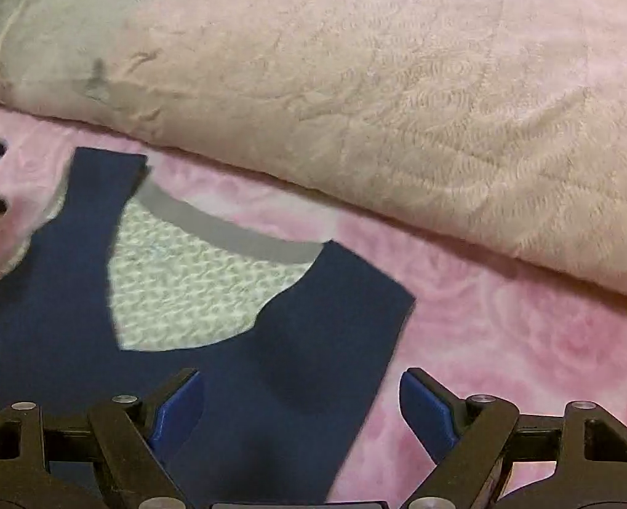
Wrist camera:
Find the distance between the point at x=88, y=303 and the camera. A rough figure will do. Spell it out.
thirty-two centimetres

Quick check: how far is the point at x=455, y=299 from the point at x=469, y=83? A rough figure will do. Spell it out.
fourteen centimetres

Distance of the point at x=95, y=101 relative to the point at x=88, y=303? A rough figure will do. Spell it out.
twenty-one centimetres

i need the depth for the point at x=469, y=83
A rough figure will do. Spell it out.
twenty-seven centimetres

